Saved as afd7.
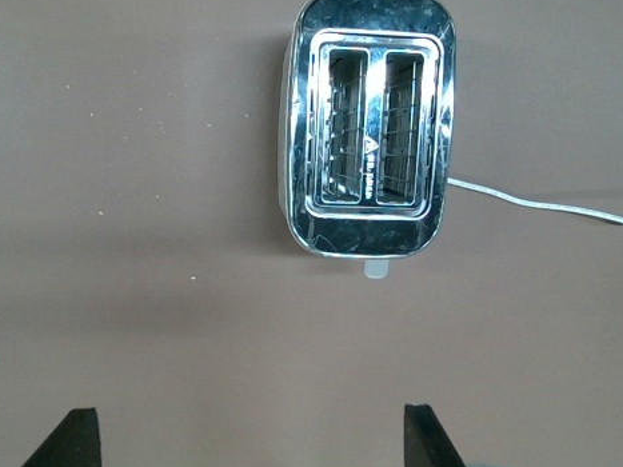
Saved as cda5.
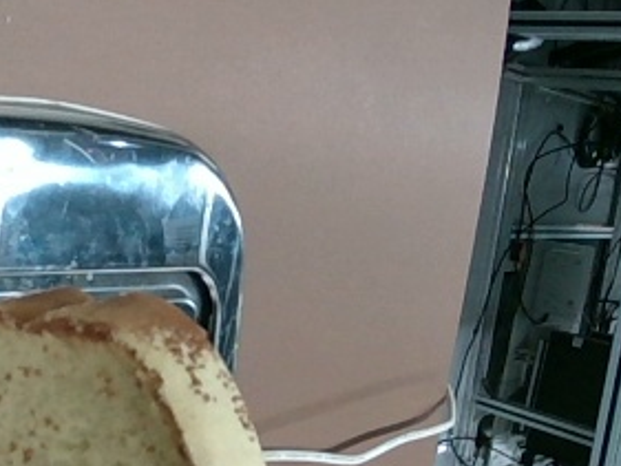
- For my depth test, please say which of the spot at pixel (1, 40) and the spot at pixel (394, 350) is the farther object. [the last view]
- the spot at pixel (394, 350)
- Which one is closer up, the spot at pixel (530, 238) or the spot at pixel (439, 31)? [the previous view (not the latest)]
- the spot at pixel (439, 31)
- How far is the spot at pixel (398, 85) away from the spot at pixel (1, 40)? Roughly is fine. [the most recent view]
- around 13 inches
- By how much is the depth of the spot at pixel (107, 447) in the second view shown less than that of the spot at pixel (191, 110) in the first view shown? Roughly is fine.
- 18 inches
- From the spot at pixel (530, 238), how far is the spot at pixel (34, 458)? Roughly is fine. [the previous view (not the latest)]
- around 27 inches
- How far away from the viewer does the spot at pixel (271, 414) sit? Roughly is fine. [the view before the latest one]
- around 28 inches
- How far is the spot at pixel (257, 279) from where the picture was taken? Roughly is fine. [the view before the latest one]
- around 27 inches
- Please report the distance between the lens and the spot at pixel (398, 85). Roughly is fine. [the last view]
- around 26 inches
